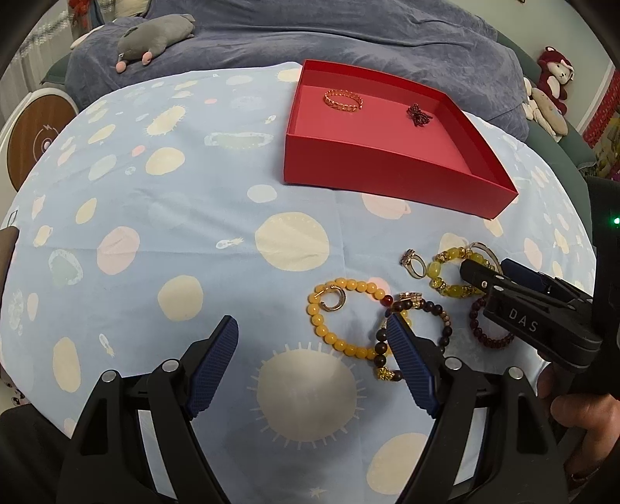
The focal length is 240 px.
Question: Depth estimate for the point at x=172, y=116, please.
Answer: 245 mm

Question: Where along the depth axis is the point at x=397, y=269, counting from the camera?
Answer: 171 mm

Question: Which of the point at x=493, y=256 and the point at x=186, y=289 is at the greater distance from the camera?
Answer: the point at x=493, y=256

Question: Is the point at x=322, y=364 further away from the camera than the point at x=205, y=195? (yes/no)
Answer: no

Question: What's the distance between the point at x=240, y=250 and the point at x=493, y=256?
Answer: 238 mm

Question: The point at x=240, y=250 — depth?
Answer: 164 mm

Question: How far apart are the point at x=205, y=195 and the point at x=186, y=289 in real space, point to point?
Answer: 82 mm

